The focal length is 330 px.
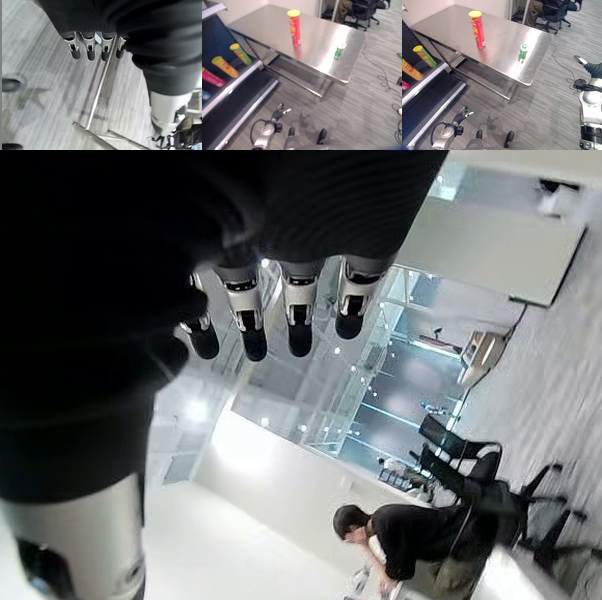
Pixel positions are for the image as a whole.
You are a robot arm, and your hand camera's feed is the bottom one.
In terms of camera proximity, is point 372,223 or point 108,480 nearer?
point 108,480

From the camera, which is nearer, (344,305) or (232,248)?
(232,248)

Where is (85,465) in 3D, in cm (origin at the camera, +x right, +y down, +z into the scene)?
(-3.4, 1.4, 5.0)

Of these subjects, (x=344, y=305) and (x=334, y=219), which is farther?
(x=344, y=305)

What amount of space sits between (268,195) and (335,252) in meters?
0.025

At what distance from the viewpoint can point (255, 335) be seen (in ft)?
0.640

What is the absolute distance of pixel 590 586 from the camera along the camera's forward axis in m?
1.353

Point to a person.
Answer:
[415, 533]

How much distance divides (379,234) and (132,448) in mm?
70

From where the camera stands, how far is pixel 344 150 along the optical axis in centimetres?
5.9

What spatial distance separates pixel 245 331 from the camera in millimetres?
191

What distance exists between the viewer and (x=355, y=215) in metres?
0.072

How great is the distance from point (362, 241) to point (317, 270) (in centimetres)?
5.3

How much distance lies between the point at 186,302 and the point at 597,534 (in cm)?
210.9

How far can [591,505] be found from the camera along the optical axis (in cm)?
160.3

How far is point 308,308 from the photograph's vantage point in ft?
0.514

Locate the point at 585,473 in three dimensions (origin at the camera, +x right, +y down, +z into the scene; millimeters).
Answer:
(1532, 540, 1764)

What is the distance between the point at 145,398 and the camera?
5.6 cm
